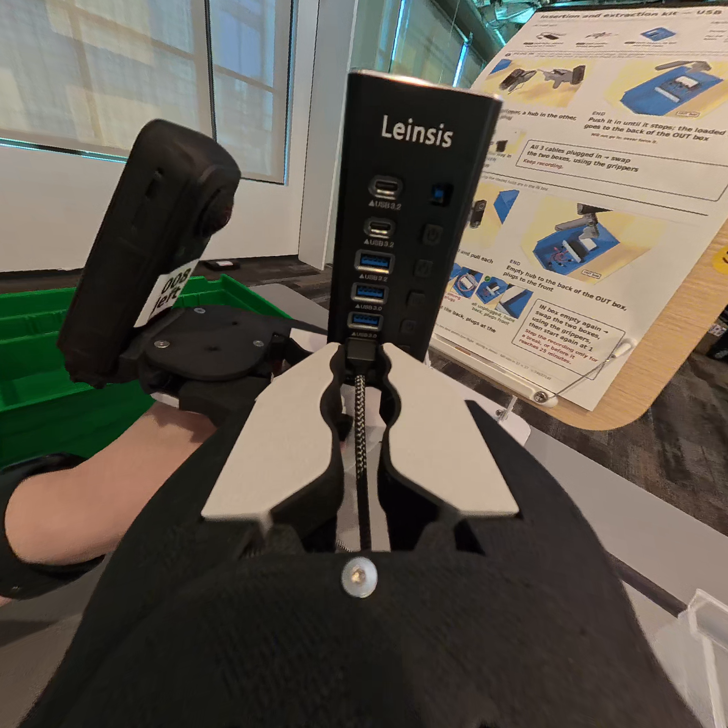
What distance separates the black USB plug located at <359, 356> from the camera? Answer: Roughly 0.137 m from the viewpoint.
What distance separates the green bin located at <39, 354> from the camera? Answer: Roughly 0.370 m from the viewpoint.
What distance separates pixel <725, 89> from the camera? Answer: Roughly 0.263 m from the viewpoint.
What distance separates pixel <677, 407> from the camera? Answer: Roughly 2.295 m from the viewpoint.
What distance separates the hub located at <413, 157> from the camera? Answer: Roughly 0.103 m from the viewpoint.
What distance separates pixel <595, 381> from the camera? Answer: Roughly 0.295 m from the viewpoint.
